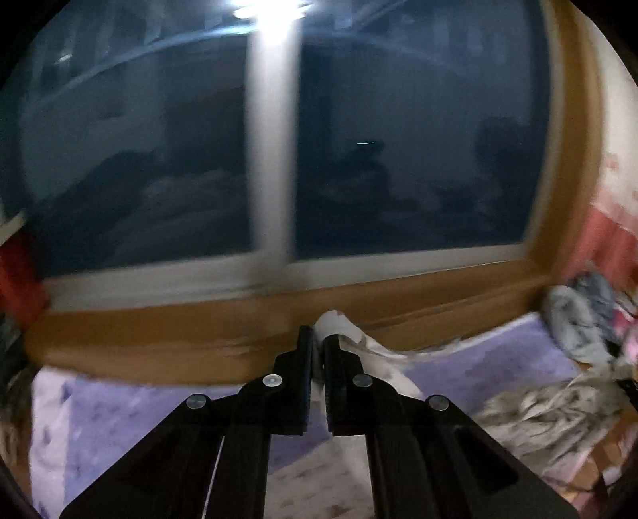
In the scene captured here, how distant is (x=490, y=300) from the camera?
0.37m

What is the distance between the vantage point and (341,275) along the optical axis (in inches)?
15.10

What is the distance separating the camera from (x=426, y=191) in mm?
344

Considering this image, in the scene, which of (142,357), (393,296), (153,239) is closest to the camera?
(142,357)

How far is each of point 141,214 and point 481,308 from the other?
0.57m

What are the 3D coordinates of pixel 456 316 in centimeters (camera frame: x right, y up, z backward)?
(22.6, -7.7, -35.1)

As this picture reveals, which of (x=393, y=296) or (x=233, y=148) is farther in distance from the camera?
(x=393, y=296)

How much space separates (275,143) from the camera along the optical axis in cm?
26.4

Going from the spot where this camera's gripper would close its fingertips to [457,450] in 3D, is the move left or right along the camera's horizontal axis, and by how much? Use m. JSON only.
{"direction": "right", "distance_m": 0.040}

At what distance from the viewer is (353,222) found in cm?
34.8

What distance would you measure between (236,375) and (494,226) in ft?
1.79

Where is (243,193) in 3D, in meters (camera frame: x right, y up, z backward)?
(-0.099, 0.099, -0.298)

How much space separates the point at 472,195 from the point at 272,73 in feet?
1.23

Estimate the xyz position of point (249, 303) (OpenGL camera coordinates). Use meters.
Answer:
(-0.105, -0.051, -0.355)

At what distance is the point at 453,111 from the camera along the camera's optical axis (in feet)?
0.89

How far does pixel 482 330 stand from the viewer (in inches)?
15.40

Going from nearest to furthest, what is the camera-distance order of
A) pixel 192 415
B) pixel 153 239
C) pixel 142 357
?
pixel 192 415
pixel 142 357
pixel 153 239

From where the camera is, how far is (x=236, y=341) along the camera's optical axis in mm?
294

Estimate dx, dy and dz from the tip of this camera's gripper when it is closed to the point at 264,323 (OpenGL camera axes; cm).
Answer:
(-7.3, -3.9, -19.3)

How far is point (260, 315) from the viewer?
336mm

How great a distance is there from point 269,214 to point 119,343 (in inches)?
11.62

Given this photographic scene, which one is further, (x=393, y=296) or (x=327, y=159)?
(x=393, y=296)

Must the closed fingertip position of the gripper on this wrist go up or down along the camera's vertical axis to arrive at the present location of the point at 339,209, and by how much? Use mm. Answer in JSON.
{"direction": "up", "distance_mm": 118}

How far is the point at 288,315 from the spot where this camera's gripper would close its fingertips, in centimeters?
21.5

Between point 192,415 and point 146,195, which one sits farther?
point 146,195

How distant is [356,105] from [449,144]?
0.537 feet

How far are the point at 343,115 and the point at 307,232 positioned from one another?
0.551ft
